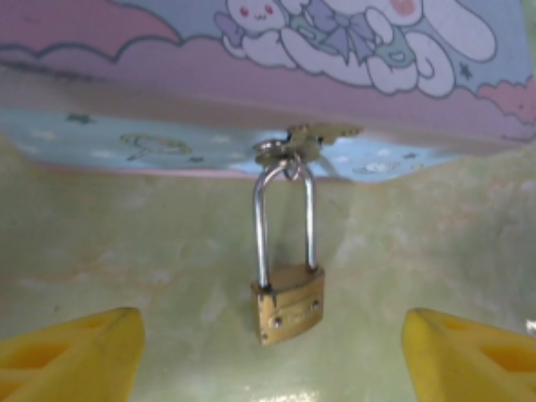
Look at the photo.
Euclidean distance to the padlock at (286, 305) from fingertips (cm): 3.2
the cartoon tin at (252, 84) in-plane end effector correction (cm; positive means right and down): -0.5, -6.0
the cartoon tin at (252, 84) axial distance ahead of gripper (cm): 0.5
